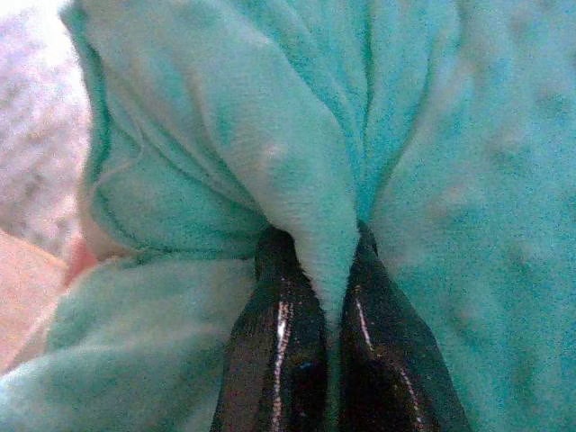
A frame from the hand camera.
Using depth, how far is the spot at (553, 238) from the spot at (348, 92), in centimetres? Roughly 6.1 centimetres.
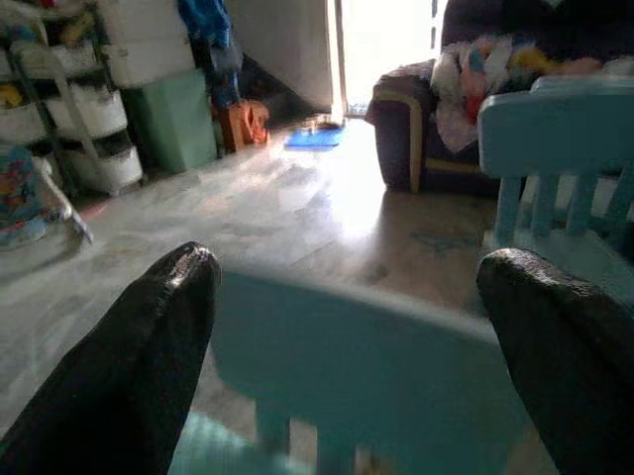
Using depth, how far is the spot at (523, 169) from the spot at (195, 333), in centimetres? Roughly 104.3 centimetres.
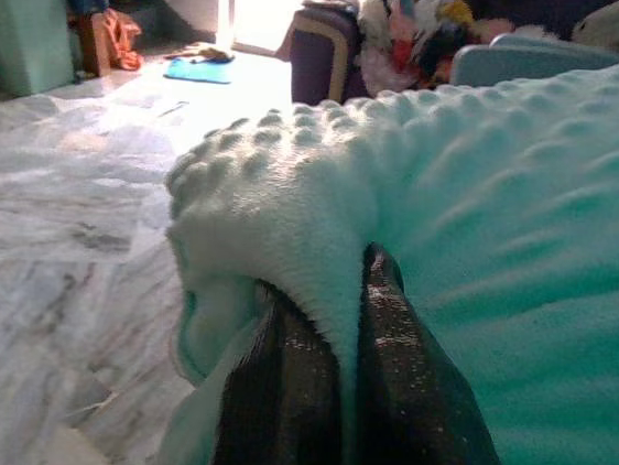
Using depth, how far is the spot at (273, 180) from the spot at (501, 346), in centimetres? Roughly 5.9 centimetres.
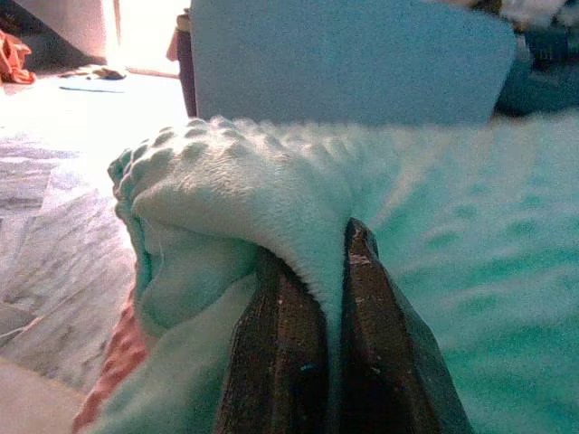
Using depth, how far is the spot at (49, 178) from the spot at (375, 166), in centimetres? Roughly 142.2 centimetres.
